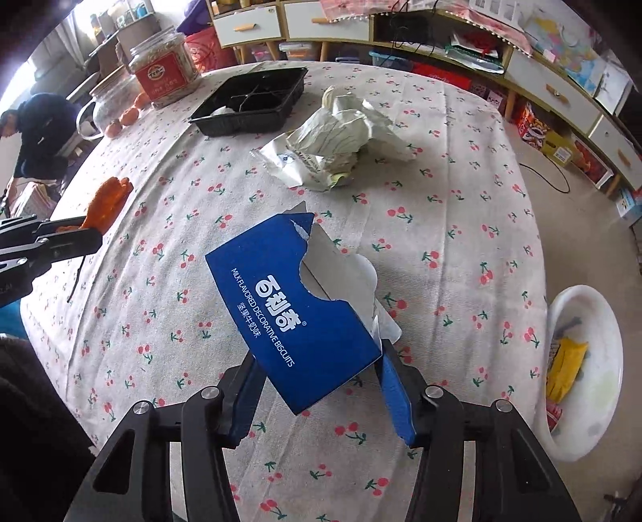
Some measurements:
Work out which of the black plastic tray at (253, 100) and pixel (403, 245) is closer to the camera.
Pixel (403, 245).

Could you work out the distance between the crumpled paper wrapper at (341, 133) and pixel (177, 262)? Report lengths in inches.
6in.

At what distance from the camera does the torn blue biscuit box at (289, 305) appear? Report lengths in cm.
11cm.

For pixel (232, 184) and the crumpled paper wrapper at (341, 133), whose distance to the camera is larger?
Pixel (232, 184).

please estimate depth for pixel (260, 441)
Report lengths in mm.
125mm.

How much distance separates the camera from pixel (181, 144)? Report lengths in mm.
224mm.

